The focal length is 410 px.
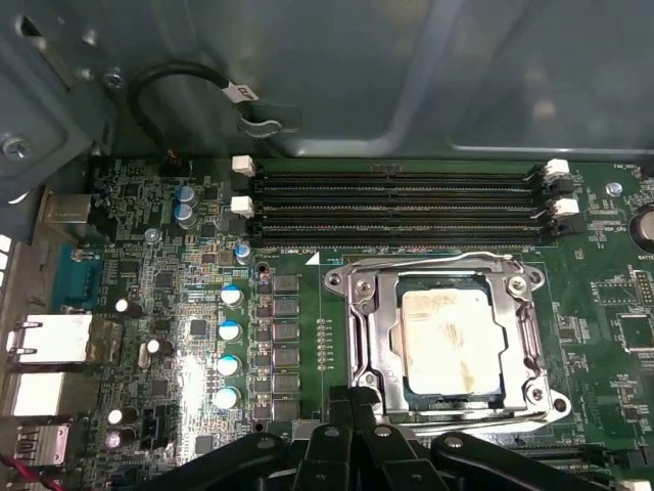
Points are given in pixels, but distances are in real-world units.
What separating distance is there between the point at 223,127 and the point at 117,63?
0.05 metres

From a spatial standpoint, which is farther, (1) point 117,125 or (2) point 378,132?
(2) point 378,132

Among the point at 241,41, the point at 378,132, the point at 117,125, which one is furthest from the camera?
the point at 378,132

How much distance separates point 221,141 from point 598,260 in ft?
0.62

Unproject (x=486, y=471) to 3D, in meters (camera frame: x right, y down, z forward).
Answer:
(0.038, 0.052, 0.095)

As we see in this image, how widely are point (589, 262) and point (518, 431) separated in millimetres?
88

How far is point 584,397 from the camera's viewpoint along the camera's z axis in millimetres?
173

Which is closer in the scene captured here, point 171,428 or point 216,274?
point 171,428

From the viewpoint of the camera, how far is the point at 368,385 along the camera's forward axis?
0.546 feet

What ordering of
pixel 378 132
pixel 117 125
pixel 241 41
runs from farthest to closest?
pixel 378 132 → pixel 117 125 → pixel 241 41

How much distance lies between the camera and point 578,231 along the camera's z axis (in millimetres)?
178

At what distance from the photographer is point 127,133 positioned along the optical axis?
17.5cm

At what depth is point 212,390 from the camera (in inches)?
6.49

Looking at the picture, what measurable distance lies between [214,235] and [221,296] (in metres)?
0.03

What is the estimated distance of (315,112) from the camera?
17.7cm

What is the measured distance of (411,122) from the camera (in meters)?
0.18

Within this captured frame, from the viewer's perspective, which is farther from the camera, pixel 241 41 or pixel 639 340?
pixel 639 340

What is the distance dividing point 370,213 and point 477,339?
73mm

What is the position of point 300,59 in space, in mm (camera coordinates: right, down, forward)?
(-9, -70, 149)

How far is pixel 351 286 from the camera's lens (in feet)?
0.59

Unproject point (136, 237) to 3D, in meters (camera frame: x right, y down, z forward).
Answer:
(-0.085, -0.006, 0.184)

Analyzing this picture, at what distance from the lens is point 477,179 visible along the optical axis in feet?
0.66

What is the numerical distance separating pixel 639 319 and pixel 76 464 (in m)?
0.25
